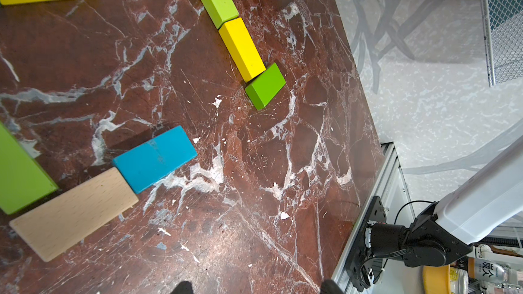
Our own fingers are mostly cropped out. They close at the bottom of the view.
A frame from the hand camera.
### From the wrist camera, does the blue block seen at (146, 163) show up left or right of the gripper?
Left.

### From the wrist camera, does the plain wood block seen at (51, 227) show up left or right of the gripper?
Left.

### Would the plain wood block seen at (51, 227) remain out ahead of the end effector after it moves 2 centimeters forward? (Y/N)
Y.

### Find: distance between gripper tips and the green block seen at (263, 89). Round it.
Roughly 22 centimeters.

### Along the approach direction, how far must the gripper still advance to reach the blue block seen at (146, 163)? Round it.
9 centimeters from the fingertips.

